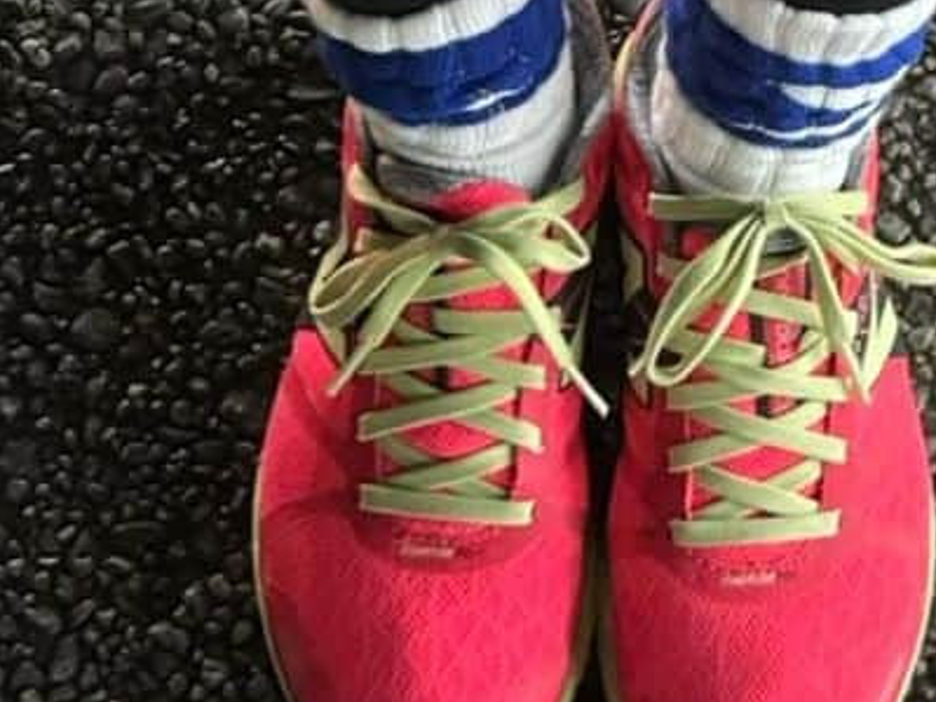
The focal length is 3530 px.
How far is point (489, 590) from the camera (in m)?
0.967
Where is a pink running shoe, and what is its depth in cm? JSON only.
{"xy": [761, 491], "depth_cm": 96.6}
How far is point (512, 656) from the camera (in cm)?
96.9
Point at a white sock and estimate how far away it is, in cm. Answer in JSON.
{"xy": [465, 71], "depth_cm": 93.3}
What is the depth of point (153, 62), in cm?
111.9
